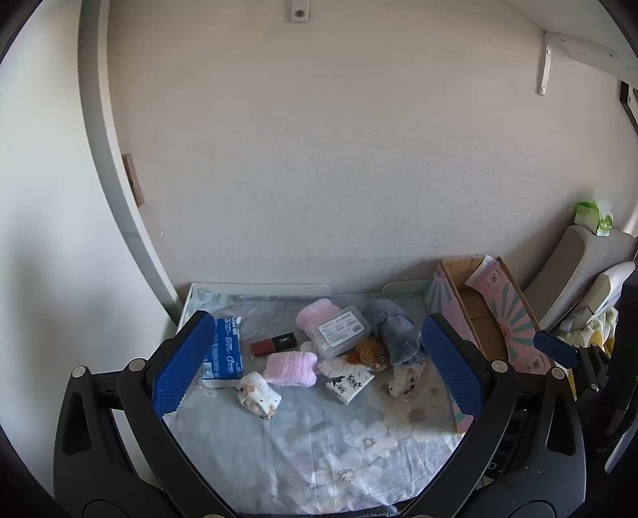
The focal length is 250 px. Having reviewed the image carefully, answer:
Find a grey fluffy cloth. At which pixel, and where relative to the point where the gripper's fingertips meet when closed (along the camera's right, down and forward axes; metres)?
[395, 329], offset (0.110, 0.076, 0.198)

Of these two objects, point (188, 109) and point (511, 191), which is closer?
point (188, 109)

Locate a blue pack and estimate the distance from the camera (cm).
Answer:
(225, 353), 33.4 cm

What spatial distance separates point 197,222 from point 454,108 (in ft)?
1.242

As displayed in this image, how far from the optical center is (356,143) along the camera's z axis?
258 millimetres

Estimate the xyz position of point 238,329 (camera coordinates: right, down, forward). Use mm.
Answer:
(-133, 127, 372)

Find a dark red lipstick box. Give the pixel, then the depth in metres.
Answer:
(275,344), 0.360 metres

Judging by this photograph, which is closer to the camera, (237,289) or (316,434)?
(316,434)

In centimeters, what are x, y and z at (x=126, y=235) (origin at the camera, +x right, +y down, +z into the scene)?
(-28.3, -2.5, 27.6)

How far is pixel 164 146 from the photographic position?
238 mm

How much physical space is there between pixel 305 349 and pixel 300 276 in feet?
0.395

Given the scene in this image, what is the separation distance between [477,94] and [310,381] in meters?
0.435

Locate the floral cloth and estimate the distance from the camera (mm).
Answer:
(319,446), 236 mm

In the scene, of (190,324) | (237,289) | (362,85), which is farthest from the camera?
(237,289)

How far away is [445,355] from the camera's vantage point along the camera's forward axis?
8.0 cm

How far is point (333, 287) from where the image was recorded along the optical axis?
16.68 inches

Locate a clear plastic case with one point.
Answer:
(344,331)

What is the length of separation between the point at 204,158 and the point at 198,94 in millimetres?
81

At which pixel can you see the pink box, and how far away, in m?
[514, 319], 0.342 m

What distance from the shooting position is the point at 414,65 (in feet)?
0.623

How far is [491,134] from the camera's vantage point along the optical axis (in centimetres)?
24.0

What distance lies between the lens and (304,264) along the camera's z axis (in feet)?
1.266

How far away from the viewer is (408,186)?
0.979ft
